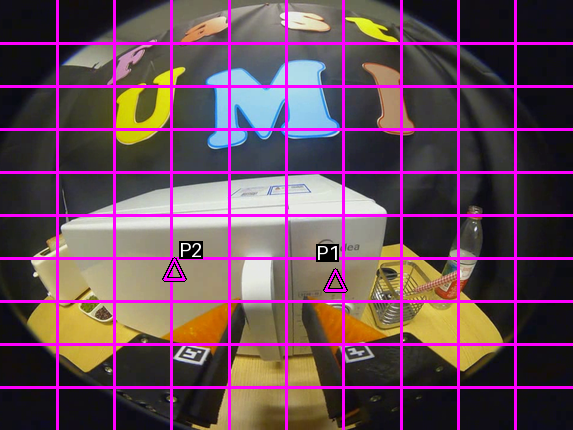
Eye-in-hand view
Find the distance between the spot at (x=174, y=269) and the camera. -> About 13cm.
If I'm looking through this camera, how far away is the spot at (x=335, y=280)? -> About 14cm.
